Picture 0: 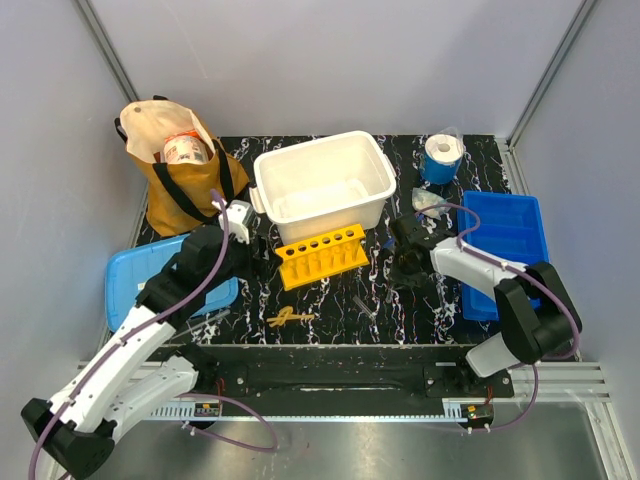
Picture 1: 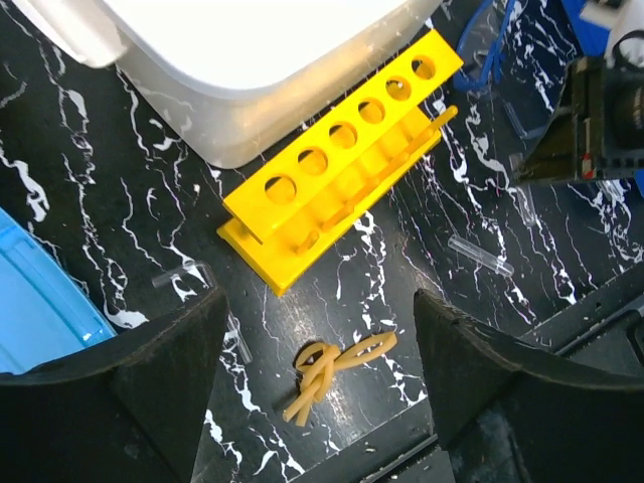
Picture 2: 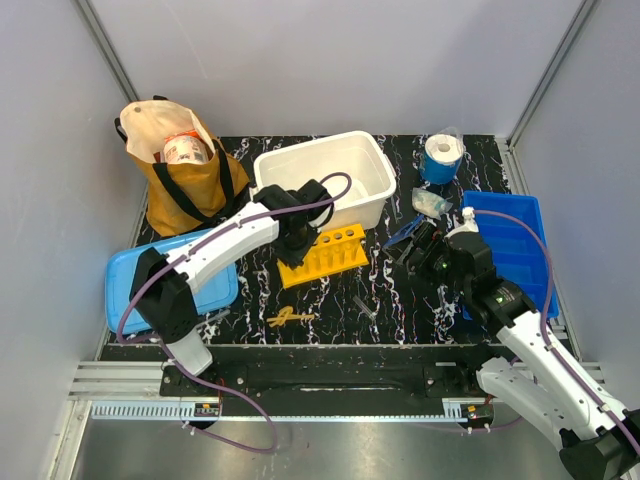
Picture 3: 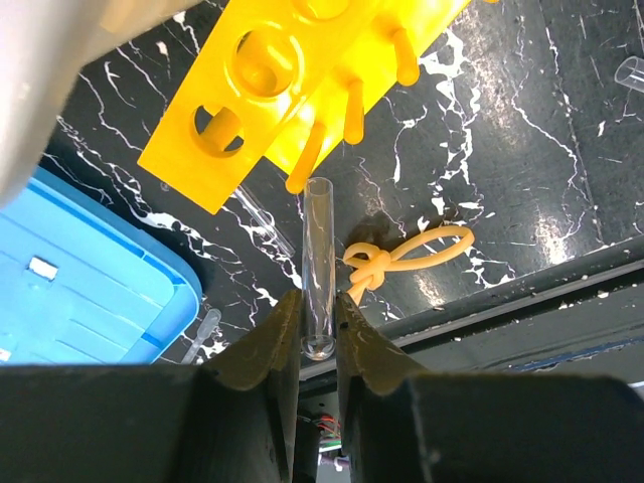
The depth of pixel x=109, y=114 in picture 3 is 9.7 in.
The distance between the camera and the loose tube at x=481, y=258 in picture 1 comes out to 15.8 in.
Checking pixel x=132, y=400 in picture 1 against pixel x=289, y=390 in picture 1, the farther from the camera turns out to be pixel x=289, y=390 in picture 1.
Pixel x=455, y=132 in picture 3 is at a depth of 9.1 in.
